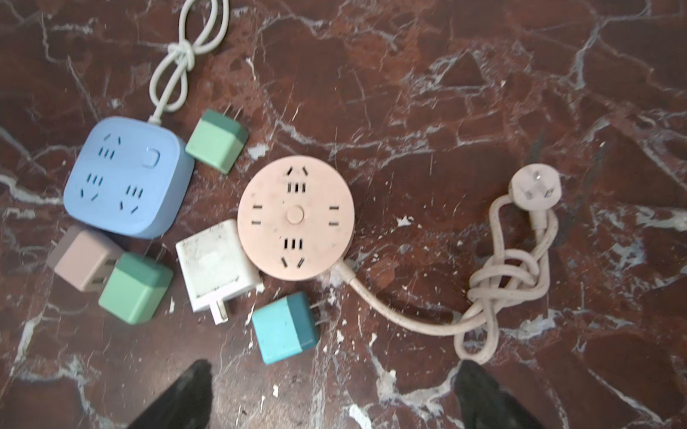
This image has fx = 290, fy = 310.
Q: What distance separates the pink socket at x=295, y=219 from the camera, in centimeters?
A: The pink socket at x=295, y=219 sits about 24.4 centimeters away.
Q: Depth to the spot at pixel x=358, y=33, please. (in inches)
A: Depth: 12.3 inches.
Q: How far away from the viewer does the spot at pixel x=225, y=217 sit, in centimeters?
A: Looks like 27.7 centimeters.
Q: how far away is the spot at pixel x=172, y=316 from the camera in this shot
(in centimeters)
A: The spot at pixel x=172, y=316 sits about 26.2 centimeters away.
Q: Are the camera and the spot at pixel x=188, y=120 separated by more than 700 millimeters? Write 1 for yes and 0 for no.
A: 0
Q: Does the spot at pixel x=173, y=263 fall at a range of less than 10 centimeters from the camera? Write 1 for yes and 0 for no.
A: 0
